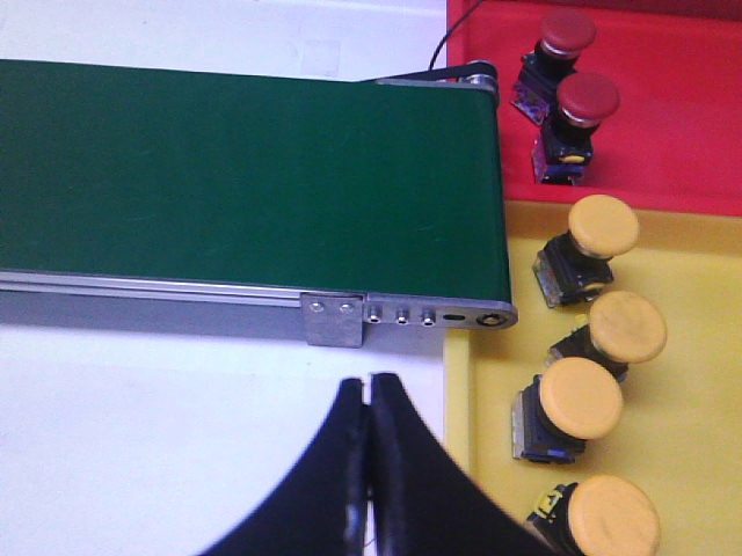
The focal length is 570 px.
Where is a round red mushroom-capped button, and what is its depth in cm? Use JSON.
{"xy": [568, 29], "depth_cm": 38.6}
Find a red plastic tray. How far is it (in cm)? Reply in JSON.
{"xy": [668, 151], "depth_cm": 43.9}
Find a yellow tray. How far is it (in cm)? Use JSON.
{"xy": [676, 440], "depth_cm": 33.2}
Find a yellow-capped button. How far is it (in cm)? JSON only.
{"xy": [581, 396], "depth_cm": 26.4}
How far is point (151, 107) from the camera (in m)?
0.345
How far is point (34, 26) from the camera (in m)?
0.479
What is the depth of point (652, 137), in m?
0.446
